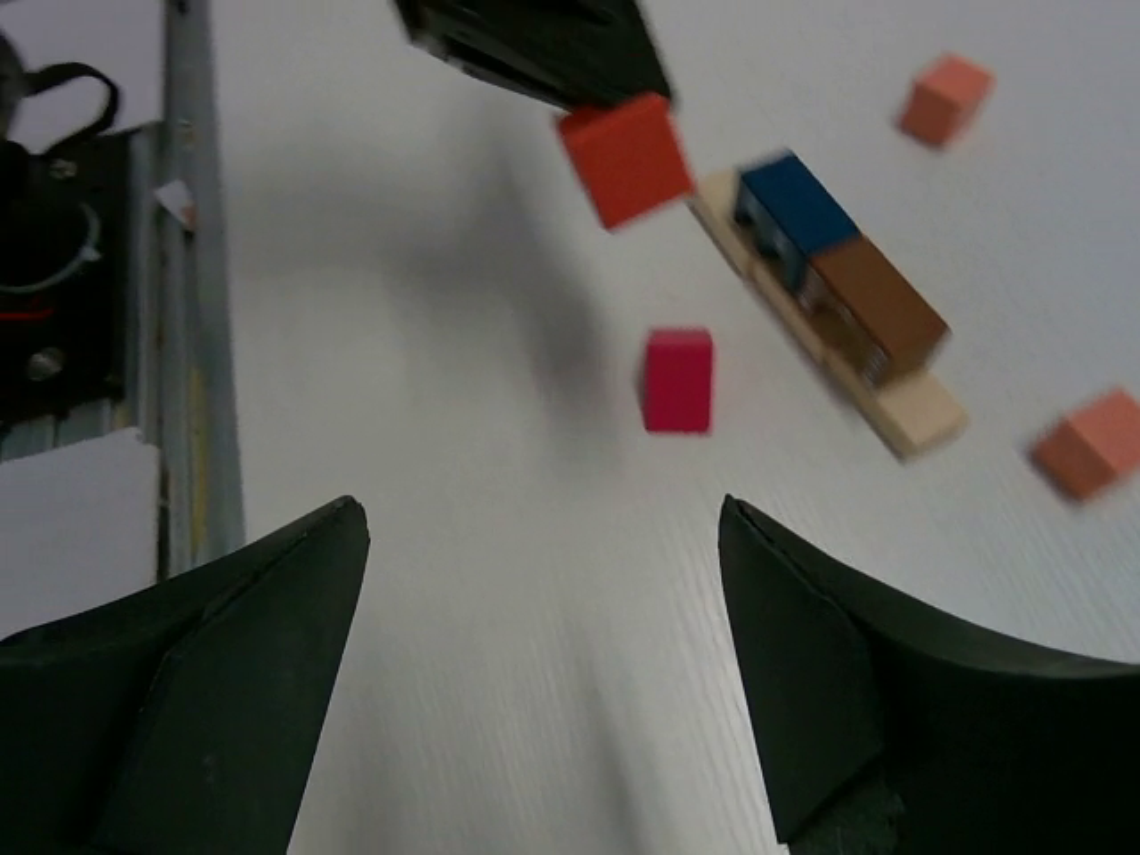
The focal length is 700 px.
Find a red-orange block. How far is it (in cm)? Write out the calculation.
Location: (952, 89)
Edge pixels: (918, 138), (969, 61)
Size in the image = √((969 - 918)² + (138 - 61)²) = 92 px
Physical size ≈ 4.7 cm
Depth = focal length × physical size / size in the image = 700 × 4.7 / 92 = 35.8 cm
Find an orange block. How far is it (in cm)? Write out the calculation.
Location: (624, 150)
Edge pixels: (580, 176), (674, 133)
Size in the image = √((674 - 580)² + (176 - 133)²) = 103 px
Physical size ≈ 3.0 cm
Depth = focal length × physical size / size in the image = 700 × 3.0 / 103 = 20.4 cm
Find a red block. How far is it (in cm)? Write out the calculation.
Location: (679, 355)
Edge pixels: (678, 330), (678, 431)
Size in the image = 431 - 330 = 101 px
Physical size ≈ 4.7 cm
Depth = focal length × physical size / size in the image = 700 × 4.7 / 101 = 32.6 cm
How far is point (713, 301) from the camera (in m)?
0.357
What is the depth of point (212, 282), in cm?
40.1
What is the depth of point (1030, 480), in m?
0.299
